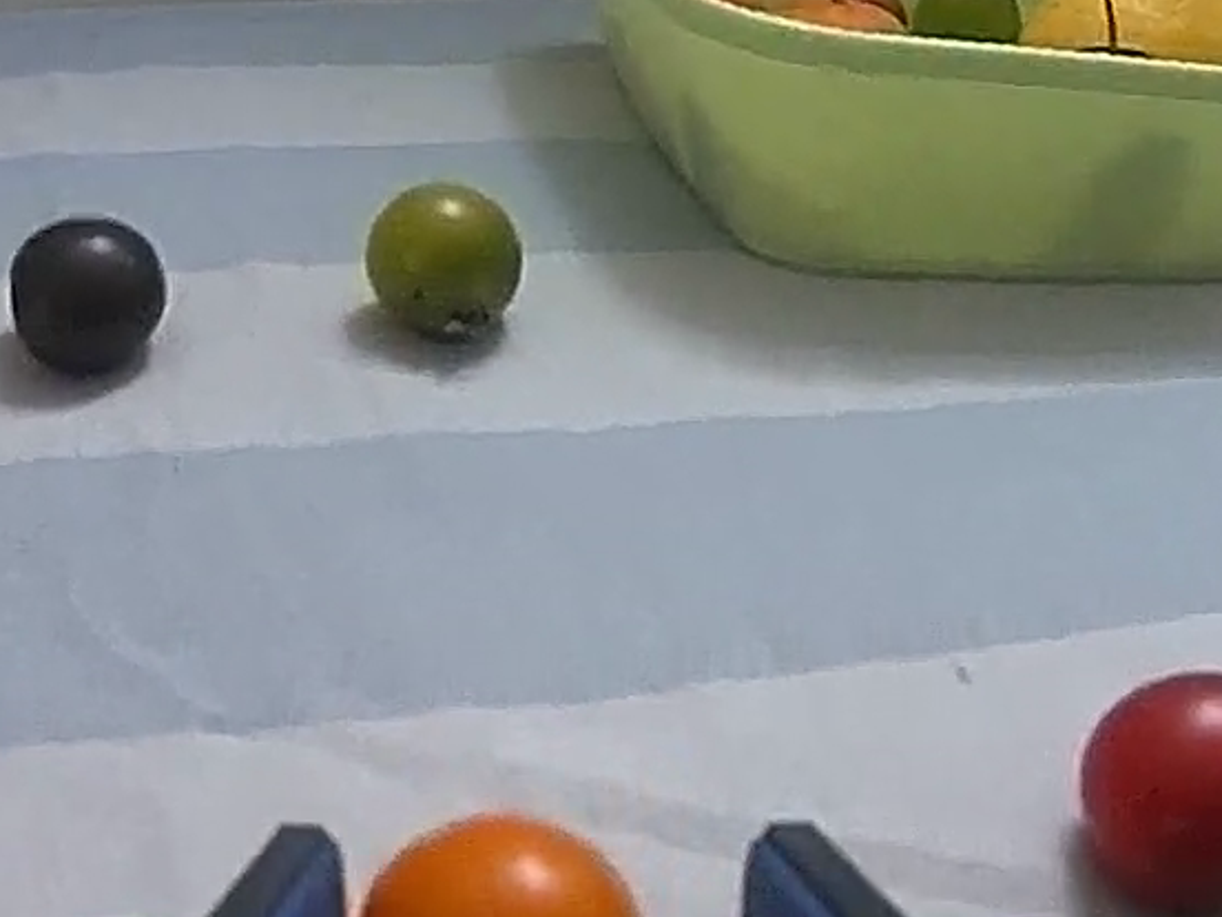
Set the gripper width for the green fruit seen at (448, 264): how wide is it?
2.6 cm

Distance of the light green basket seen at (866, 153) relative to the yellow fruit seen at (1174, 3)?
9.1 cm

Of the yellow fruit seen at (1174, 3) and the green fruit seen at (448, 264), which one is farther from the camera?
the yellow fruit

